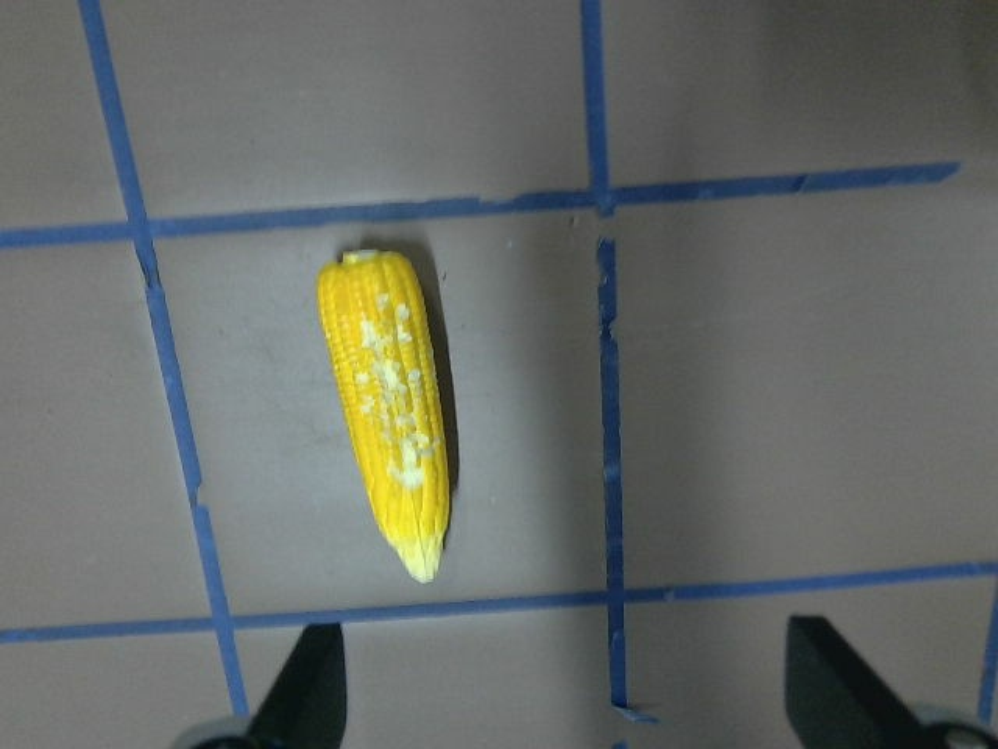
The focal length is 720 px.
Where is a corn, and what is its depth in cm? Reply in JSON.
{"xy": [371, 311], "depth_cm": 34.1}
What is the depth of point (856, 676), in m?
0.119
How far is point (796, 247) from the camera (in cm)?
37.8
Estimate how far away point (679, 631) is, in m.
0.449
